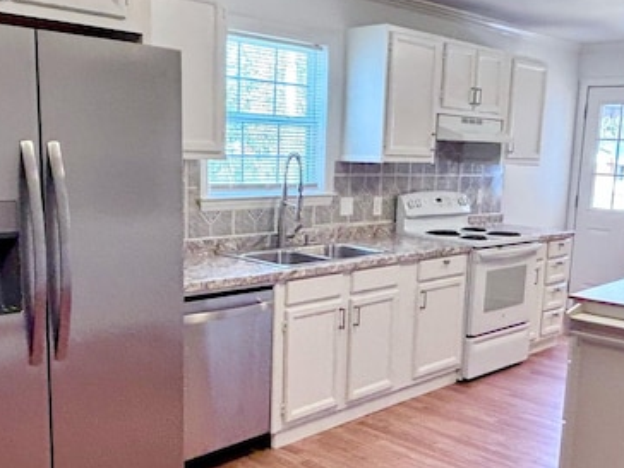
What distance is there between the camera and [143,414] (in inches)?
101

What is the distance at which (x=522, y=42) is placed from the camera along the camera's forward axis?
578cm

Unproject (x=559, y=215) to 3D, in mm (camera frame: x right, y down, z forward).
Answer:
(2254, -169, 6485)

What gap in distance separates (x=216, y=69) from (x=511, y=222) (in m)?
3.47

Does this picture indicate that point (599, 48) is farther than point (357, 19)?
Yes

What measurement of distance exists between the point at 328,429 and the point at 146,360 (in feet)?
4.70

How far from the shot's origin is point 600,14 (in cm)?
491

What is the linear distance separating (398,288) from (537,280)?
5.04 ft

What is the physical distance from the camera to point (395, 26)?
436 centimetres

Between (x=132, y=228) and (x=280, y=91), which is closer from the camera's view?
(x=132, y=228)

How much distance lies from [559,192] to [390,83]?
2880mm

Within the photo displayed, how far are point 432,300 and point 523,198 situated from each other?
232cm

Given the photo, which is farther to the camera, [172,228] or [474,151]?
[474,151]

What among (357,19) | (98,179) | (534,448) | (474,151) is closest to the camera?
(98,179)

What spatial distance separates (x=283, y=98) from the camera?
4092mm

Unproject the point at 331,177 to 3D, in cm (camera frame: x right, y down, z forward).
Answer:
(12, -34, 438)

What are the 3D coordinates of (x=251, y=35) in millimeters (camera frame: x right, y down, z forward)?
(-313, -1030, 3844)

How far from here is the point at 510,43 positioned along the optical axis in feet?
18.5

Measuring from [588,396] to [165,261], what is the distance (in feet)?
5.70

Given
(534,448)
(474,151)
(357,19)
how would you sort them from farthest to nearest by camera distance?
(474,151), (357,19), (534,448)

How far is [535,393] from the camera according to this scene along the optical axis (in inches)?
170

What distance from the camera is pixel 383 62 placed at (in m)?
4.20

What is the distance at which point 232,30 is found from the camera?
3.77 meters
